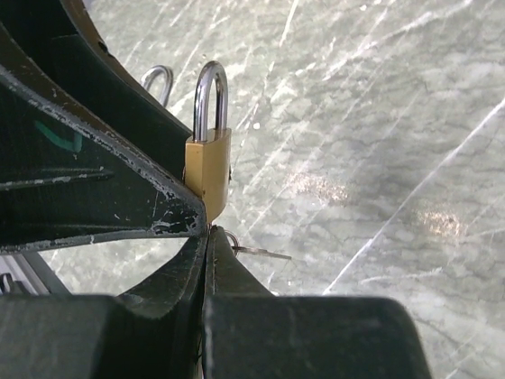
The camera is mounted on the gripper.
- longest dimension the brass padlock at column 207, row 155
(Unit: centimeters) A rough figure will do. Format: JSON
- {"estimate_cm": 5}
